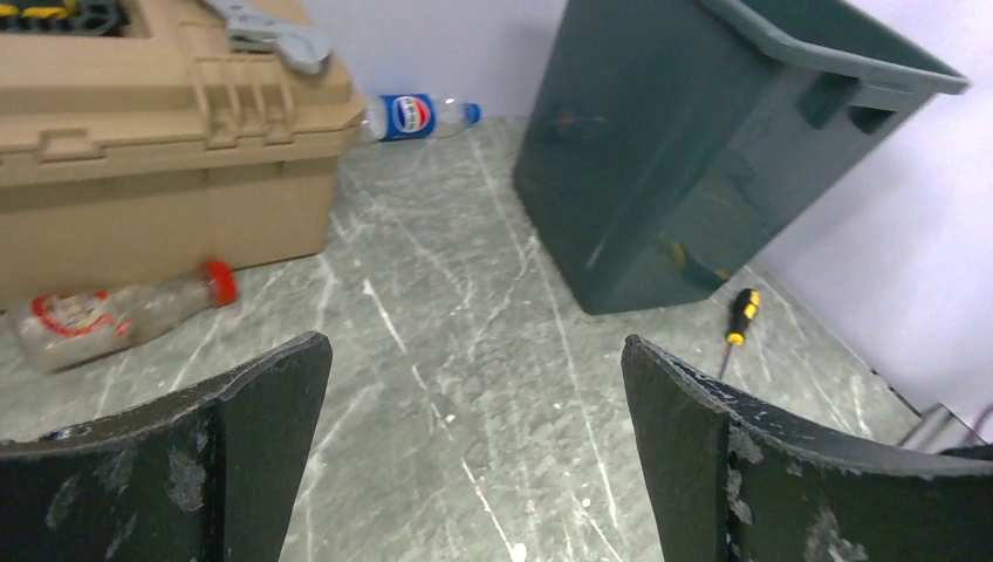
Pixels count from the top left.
**Question:** Tell me whether the tan toolbox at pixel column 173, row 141 sits left of the fingers. (Y/N)
**Answer:** Y

**Question:** Tell me whether the red cap sits left of the fingers. (Y/N)
**Answer:** Y

**Question:** What is the depth gap between the gripper fingertips and the red cap, along the approach direction only, in millimeters?
**Answer:** 204 millimetres

**Question:** With 400 millimetres more along my pointing direction, would I still be short of the tan toolbox? (Y/N)
**Answer:** N

